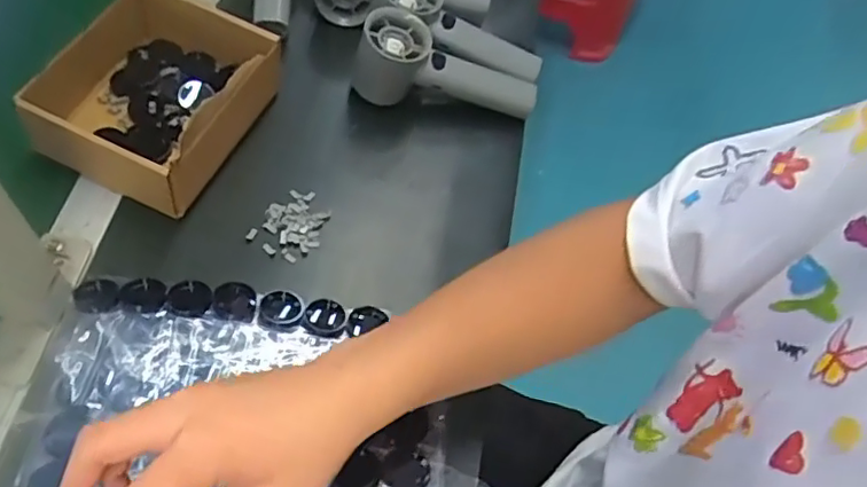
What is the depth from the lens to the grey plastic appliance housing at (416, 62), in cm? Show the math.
Opposite edges: (353, 64), (537, 89)
Physical size across the view: about 16.1 cm
Size in the image = sqrt((537 - 353)^2 + (89 - 64)^2) = 186 px
Focal length: about 650 px
Depth = focal length * physical size / size in the image = 650 * 16.1 / 186 = 56.3 cm
